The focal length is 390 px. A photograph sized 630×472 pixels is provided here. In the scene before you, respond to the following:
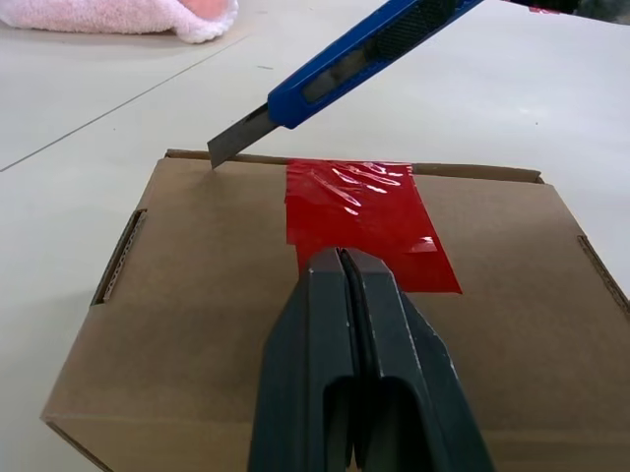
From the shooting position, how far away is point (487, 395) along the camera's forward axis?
8.4 cm

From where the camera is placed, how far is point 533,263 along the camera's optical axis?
0.370ft

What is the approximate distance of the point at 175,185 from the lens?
131 mm

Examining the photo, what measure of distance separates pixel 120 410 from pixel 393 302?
59 mm

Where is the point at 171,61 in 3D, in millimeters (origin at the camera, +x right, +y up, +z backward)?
(-115, 143, -312)

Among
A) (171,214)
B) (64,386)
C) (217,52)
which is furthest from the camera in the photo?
(217,52)

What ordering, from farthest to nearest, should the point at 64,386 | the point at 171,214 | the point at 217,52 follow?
1. the point at 217,52
2. the point at 171,214
3. the point at 64,386

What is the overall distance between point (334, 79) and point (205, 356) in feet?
0.298

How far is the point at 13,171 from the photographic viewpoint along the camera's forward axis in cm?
20.8

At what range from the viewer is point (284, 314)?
0.075 meters

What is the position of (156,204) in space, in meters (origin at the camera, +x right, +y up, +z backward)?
(-0.050, 0.010, -0.123)

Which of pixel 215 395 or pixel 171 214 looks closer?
pixel 215 395

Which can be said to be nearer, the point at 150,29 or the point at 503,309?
the point at 503,309

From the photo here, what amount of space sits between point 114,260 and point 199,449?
2.14 inches

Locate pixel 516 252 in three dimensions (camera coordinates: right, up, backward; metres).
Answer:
(0.061, -0.005, -0.115)

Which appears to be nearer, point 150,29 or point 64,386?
point 64,386

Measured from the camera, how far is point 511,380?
0.284 ft

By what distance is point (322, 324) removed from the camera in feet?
0.210

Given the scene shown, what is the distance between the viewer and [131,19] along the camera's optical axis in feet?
1.093

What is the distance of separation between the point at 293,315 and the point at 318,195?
2.52 inches

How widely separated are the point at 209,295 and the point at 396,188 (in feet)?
0.239

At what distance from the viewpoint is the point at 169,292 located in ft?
0.326
